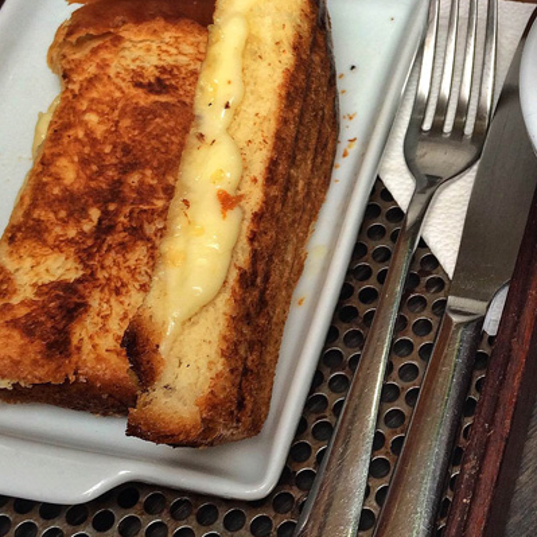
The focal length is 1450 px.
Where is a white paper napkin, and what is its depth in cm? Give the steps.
Location: (459, 187)
Endpoints: (427, 244), (499, 2)
Apparent span = √((499 − 427)² + (244 − 2)²) = 252 px
Real span ≈ 5.8 cm
Distance = focal length × real span / apparent span = 1450 × 5.8 / 252 = 33.4 cm
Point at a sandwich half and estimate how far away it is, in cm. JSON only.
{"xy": [242, 187], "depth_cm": 30.9}
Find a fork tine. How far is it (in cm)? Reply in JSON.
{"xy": [487, 65], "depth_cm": 34.7}
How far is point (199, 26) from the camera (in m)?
0.348
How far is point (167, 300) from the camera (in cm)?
29.1
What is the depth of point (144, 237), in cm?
31.7
